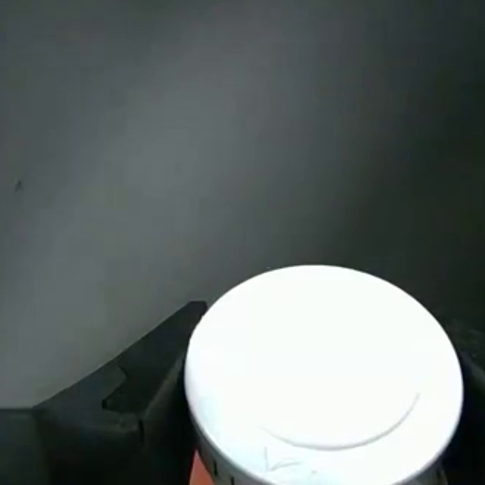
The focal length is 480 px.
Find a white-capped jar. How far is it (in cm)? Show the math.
Location: (324, 381)
Endpoints: (186, 385), (462, 385)
Size in the image = 462 - 186 = 276 px
True size: about 4.4 cm
Distance from the camera = focal length * true size / size in the image = 480 * 4.4 / 276 = 7.7 cm
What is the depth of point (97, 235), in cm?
20.3
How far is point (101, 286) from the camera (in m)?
0.197
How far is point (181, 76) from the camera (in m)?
0.233
